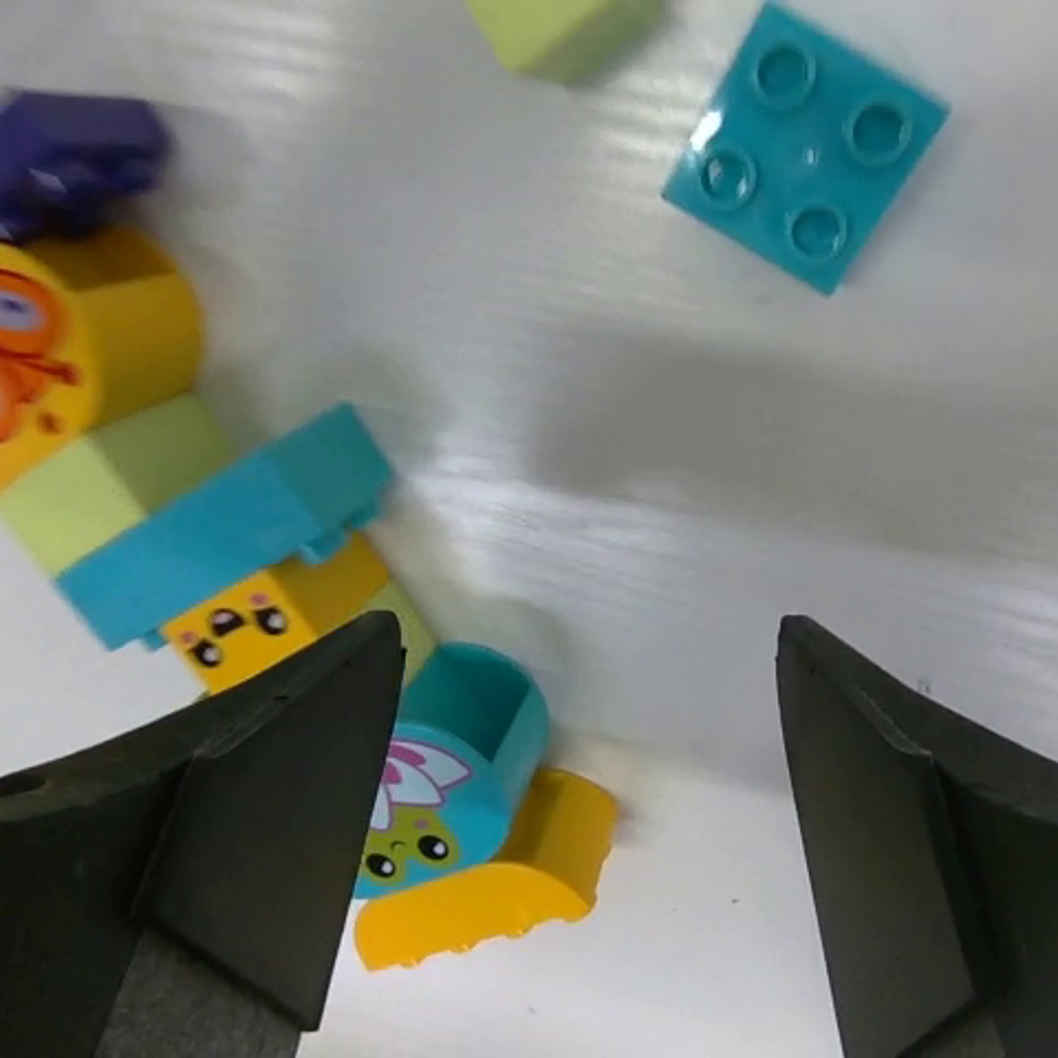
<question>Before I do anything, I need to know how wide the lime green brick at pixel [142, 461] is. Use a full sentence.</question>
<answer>A grasp on the lime green brick at pixel [142, 461] requires a jaw opening of about 2 cm.</answer>
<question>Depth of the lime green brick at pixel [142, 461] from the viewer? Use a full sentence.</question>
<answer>From the lens, the lime green brick at pixel [142, 461] is about 17 cm away.</answer>
